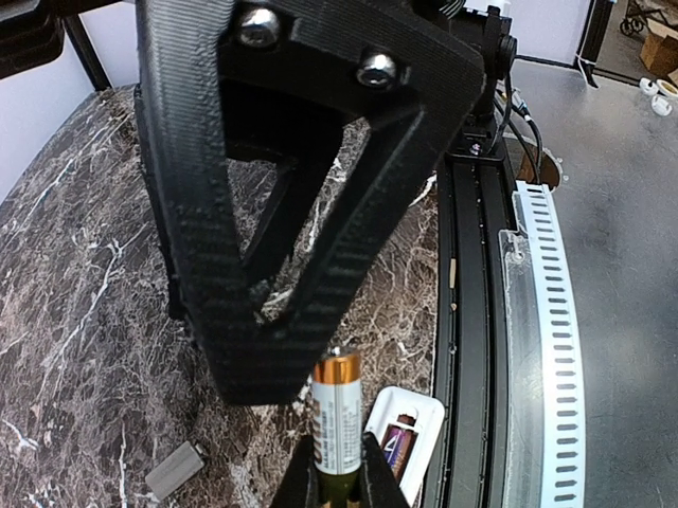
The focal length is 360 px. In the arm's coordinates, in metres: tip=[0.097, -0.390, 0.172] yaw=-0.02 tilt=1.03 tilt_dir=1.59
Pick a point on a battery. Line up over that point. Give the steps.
Battery: pixel (336, 415)
Going straight down, the gripper lands at: (338, 447)
Error right in the image ≈ 0.002 m
Error up in the image ≈ 0.004 m
Image right, in the arm's axes = (cos(yaw), sin(yaw)) = (cos(-0.02), sin(-0.02)) = (1.000, -0.020)
Image up, in the arm's axes = (-sin(yaw), cos(yaw)) = (0.020, 1.000)
Move = error right × image right + error up × image up = 0.002 × (1.000, -0.020) + 0.004 × (0.020, 1.000) = (0.002, 0.004) m
Goal = tip + move = (0.097, -0.390) + (0.002, 0.004) = (0.099, -0.386) m
Distance to move = √(0.002² + 0.004²) = 0.004 m
Lined up before the move (within 0.02 m)? 0.004 < 0.02, so yes
